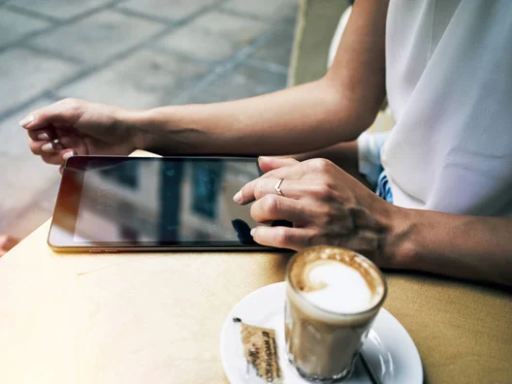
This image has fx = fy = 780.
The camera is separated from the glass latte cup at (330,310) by 21.8 inches.
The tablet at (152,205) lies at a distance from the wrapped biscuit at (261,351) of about 8.3 inches.
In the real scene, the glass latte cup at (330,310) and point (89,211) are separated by 10.6 inches, point to point.
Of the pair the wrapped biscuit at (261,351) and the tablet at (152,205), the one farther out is the tablet.
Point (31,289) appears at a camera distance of 25.5 inches.
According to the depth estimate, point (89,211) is 28.4 inches from the camera.
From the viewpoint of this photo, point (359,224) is 27.2 inches away.
